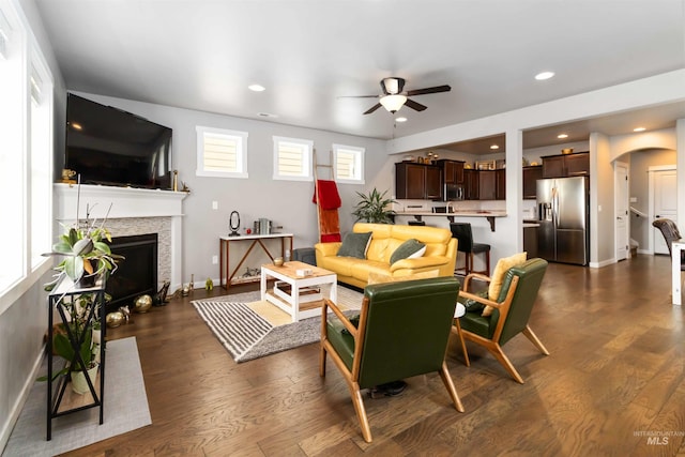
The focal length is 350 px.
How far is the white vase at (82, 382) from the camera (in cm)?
204.3
